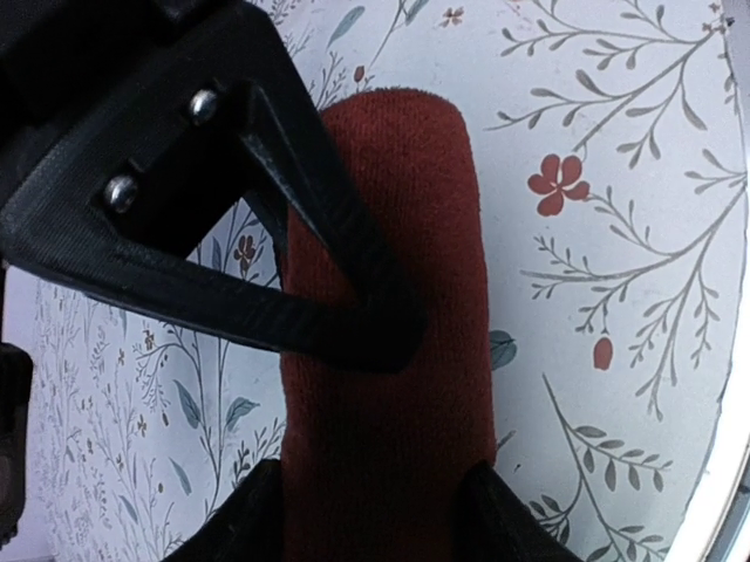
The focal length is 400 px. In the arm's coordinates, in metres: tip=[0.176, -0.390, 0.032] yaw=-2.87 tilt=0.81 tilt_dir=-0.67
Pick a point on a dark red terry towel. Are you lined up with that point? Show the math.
Dark red terry towel: pixel (379, 450)
Going straight down, the gripper lands at: (372, 477)
Error right in the picture ≈ 0.012 m
Error up in the picture ≈ 0.014 m
Picture right, in the arm's axes = (cos(yaw), sin(yaw)) = (cos(-2.87), sin(-2.87)) = (-0.963, -0.268)
Picture up, in the arm's axes = (-sin(yaw), cos(yaw)) = (0.268, -0.963)
Move = error right · picture right + error up · picture up = 0.012 · (-0.963, -0.268) + 0.014 · (0.268, -0.963) = (-0.008, -0.017) m
Target = tip + move = (0.176, -0.390) + (-0.008, -0.017) = (0.168, -0.407) m
Length of the move = √((-0.008)² + (-0.017)²) = 0.019 m
Lined up (within 0.02 m)? 0.019 < 0.02, so yes
